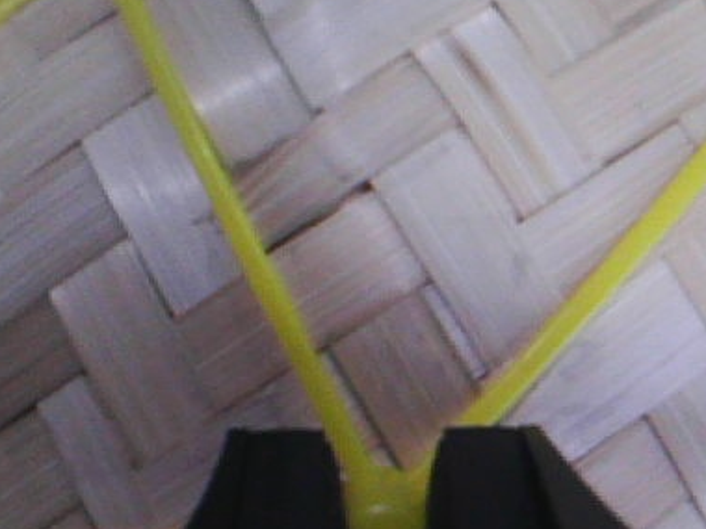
**Question:** At what distance from the camera does the woven-bamboo lid at (x=400, y=238) appear?
A: 18.9 cm
B: 12.7 cm
**Answer:** B

**Question:** Can you tell how far the point at (x=261, y=169) is from the camera?
A: 18.4 cm
B: 9.0 cm
C: 12.9 cm
D: 26.4 cm
**Answer:** C

**Question:** Compute the depth of the point at (x=140, y=425) in camera coordinates.
A: 50.7 cm
B: 12.6 cm
C: 25.2 cm
D: 6.2 cm
**Answer:** B

